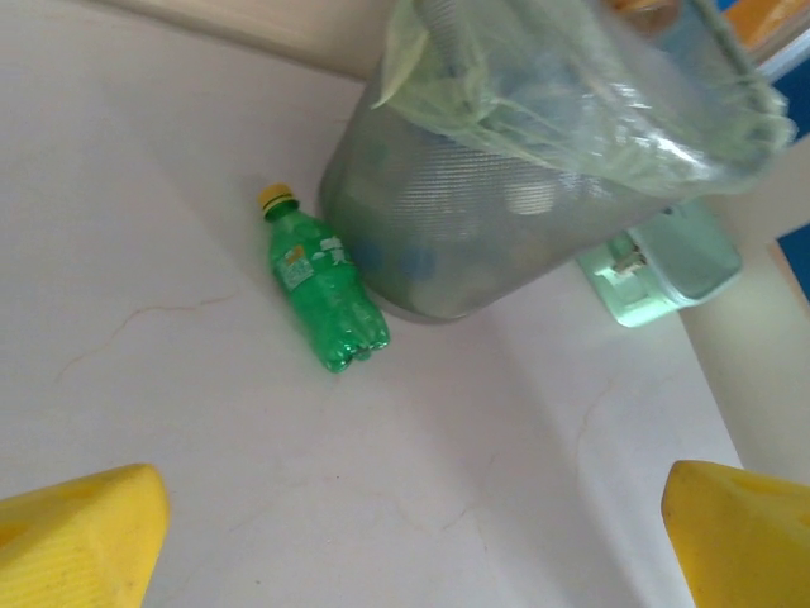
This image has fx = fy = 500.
- Would a leftward sideways sweep of the gripper, in the camera's view, be the direction that could clip the green bottle @ 323,294?
- Yes
- If this photo were mirrored horizontally, on which side of the gripper would the green bottle @ 323,294 appear, right or left?
- Right
